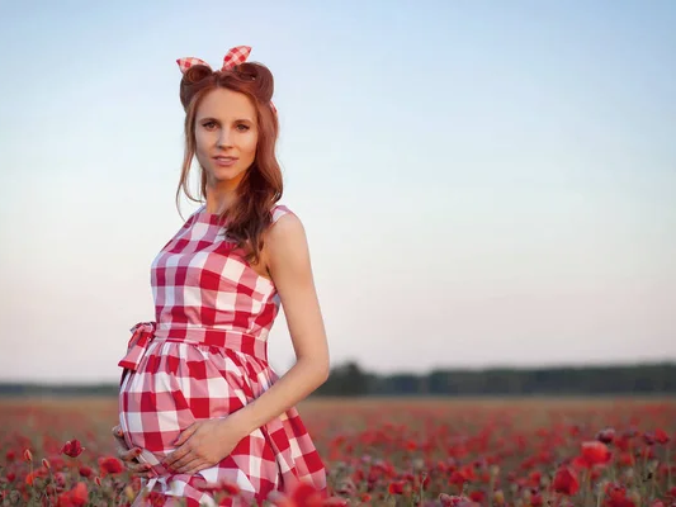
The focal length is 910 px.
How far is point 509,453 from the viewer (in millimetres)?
7919

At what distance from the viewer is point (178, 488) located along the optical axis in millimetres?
2627

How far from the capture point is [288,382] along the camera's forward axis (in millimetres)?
2772

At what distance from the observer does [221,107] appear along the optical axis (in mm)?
3011

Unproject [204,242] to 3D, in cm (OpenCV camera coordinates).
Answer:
(-44, -4, 297)

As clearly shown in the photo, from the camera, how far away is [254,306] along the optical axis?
2915mm

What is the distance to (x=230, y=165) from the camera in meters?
3.03

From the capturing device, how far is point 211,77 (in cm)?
306

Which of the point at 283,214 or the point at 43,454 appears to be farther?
the point at 43,454

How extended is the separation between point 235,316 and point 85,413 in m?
13.1

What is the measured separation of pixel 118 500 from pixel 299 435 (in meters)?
1.03

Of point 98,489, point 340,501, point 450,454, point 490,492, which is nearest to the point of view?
point 340,501

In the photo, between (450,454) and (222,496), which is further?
(450,454)

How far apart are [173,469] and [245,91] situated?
4.07 feet

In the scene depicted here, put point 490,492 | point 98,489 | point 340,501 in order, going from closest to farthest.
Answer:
point 340,501, point 98,489, point 490,492

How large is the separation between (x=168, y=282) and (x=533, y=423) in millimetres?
10174

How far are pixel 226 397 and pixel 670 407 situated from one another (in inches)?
506

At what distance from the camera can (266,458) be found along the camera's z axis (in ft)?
9.30

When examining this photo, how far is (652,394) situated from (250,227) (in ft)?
98.3

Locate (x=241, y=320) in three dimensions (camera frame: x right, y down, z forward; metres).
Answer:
(-0.31, 0.21, 2.90)

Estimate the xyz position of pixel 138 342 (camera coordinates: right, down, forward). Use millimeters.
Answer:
(-650, 292, 2955)

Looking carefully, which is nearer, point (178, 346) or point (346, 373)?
point (178, 346)

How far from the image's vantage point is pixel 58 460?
3.64 m
